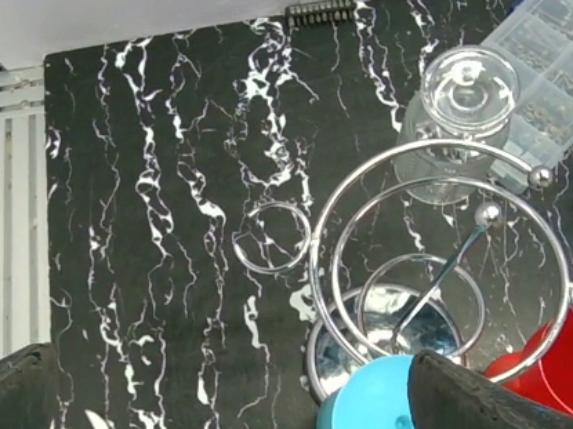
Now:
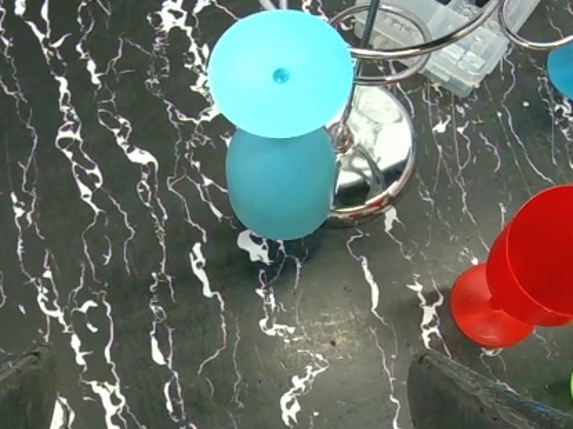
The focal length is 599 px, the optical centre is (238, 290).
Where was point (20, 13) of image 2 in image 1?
[119, 65]
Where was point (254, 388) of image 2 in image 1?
out of view
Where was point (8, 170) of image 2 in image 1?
[90, 205]
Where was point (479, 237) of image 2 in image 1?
[517, 328]
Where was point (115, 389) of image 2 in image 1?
[159, 421]
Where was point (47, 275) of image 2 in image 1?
[112, 306]
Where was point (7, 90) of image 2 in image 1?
[99, 133]
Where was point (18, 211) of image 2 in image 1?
[94, 244]
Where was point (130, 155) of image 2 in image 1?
[201, 207]
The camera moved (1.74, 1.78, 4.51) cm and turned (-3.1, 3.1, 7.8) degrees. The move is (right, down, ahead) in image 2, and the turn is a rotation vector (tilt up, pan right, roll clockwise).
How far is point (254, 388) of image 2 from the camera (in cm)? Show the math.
Match in image 1: out of view, so can't triangulate
Depth ≈ 51.6 cm
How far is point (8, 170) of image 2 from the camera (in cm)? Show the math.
Match in image 1: (90, 205)
Lens distortion: small
Without the rotation = (90, 205) rotated by (3.1, -3.1, -7.8) degrees = (41, 194)
Shift in x = 41 − 8 = 33 px
Pixels from centre = 41 − 238 = -197 px
Depth = (focal length × move right − pixels from centre × move ahead) / shift = (599 × 1.74 − (-197) × 4.51) / 33 = (1042.26 − (-888.47)) / 33 = 1930.73 / 33 = 58.5 cm
